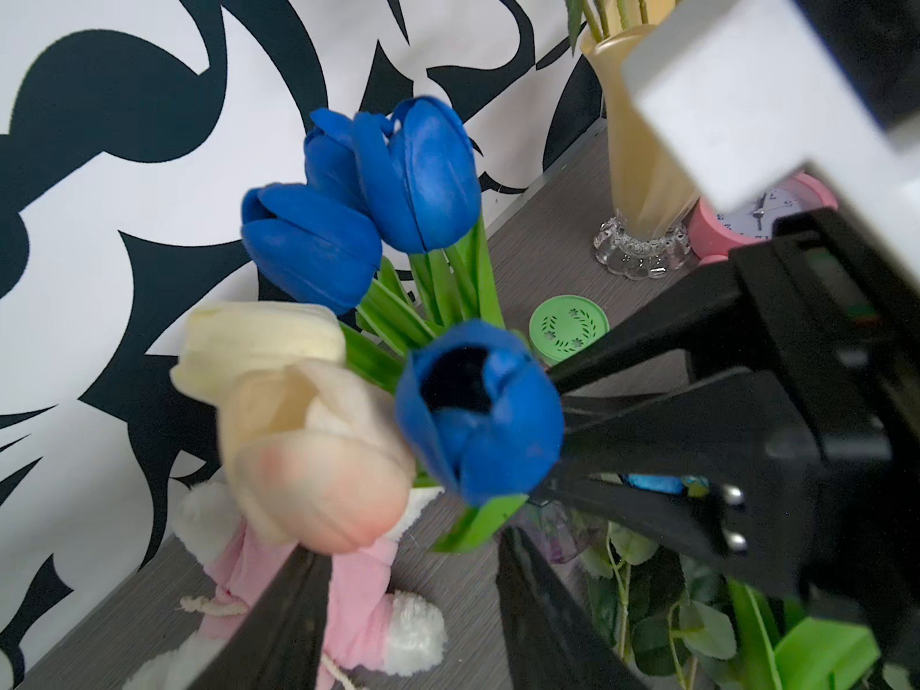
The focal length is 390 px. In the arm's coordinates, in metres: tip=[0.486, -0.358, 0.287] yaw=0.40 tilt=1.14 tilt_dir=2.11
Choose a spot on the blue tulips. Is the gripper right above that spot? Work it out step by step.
Blue tulips: at (420, 172)
Spot straight below the gripper: (407, 549)
Error right in the picture ~ 0.017 m
Error up in the picture ~ 0.086 m
Picture right, in the arm's axes = (cos(yaw), sin(yaw)) = (cos(0.40), sin(0.40)) = (0.921, 0.389)
Picture up, in the arm's axes = (-sin(yaw), cos(yaw)) = (-0.389, 0.921)
Move = error right * picture right + error up * picture up = 0.017 * (0.921, 0.389) + 0.086 * (-0.389, 0.921) = (-0.018, 0.086) m
Target = tip + move = (0.486, -0.358) + (-0.018, 0.086) = (0.468, -0.272) m
Length of the move = sqrt((-0.018)**2 + 0.086**2) = 0.088 m
Lined up (within 0.02 m)? 0.088 >= 0.02, so no
